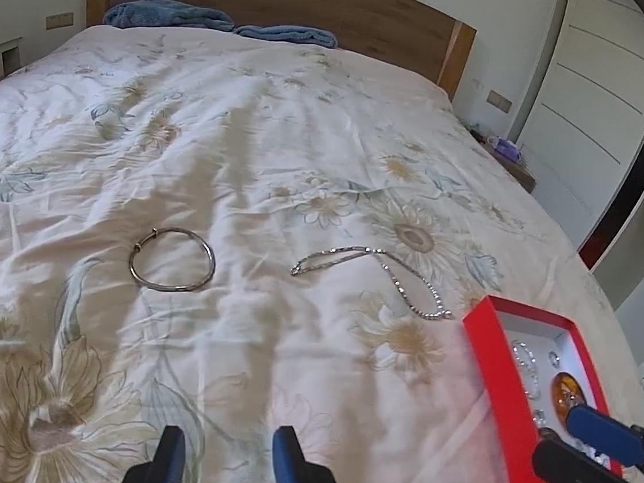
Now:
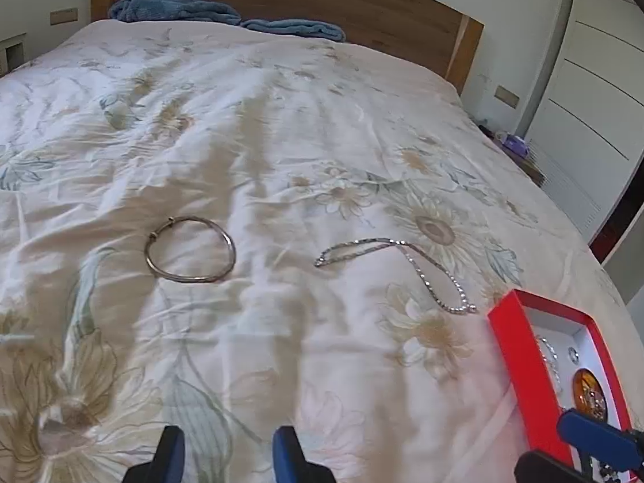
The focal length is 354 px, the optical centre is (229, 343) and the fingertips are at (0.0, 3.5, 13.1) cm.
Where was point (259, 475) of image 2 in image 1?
[230, 471]
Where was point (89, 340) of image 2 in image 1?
[76, 346]
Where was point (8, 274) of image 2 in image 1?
[1, 283]
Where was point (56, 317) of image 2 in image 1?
[45, 323]
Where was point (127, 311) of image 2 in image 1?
[111, 319]
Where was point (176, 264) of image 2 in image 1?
[158, 274]
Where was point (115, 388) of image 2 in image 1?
[99, 390]
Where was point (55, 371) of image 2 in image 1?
[44, 374]
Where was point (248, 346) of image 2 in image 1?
[223, 352]
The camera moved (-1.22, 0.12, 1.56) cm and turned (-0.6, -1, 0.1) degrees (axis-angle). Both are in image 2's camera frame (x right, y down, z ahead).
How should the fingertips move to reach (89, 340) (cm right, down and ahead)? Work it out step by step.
Match in image 1: (76, 346)
Lens distortion: small
Corrected for the turn = (76, 346) rotated by (0.6, 1, -0.1) degrees = (83, 343)
Shift in x = 83 − 89 = -6 px, too small to triangulate
Depth by eye ≈ 20.9 cm
Right of the camera ≈ -8.7 cm
Down from the camera ≈ -0.2 cm
Offset = (right, down, depth) − fingertips = (-8.7, -0.2, 20.9) − (0.0, 3.5, 13.1) = (-8.7, -3.7, 7.8) cm
Between the fingers? no
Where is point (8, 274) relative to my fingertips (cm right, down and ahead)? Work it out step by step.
Match in image 1: (1, 283)
Lens distortion: too large to triangulate
Depth by eye ≈ 21.3 cm
Right of the camera ≈ -15.7 cm
Down from the camera ≈ -4.9 cm
Offset = (right, down, depth) − fingertips = (-15.7, -4.9, 21.3) − (0.0, 3.5, 13.1) = (-15.7, -8.4, 8.2) cm
Between the fingers? no
